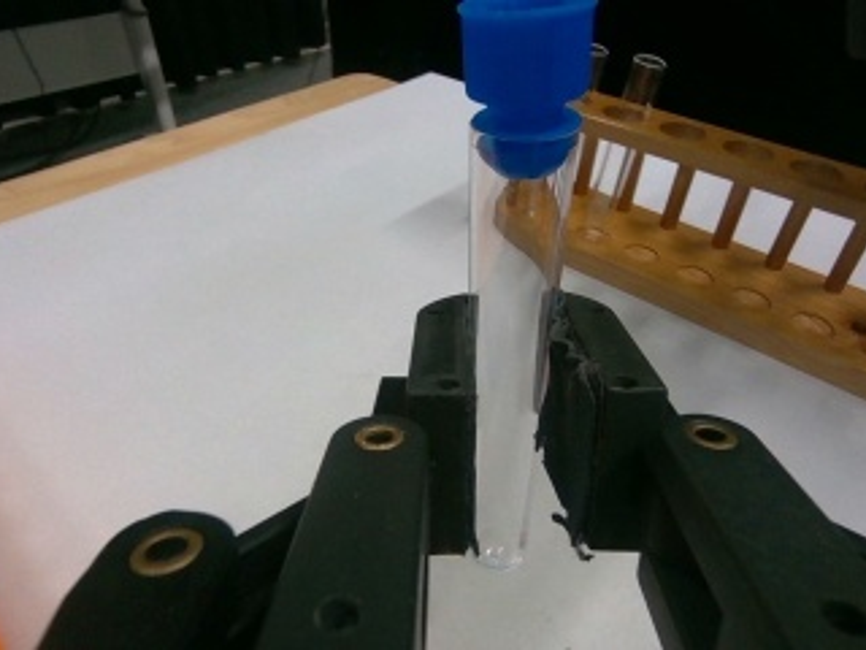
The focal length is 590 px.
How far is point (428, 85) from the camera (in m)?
0.54
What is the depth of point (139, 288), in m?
0.30
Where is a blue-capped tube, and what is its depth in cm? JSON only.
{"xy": [529, 36], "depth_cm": 5.7}
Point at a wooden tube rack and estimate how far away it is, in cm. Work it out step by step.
Pixel: (848, 334)
Edges: (755, 346), (809, 156)
Apparent span = sqrt((809 - 755)^2 + (346 - 156)^2) = 198 px
Real span: about 9.0 cm
Depth = focal length * real span / apparent span = 590 * 9.0 / 198 = 26.8 cm
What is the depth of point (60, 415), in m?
0.24
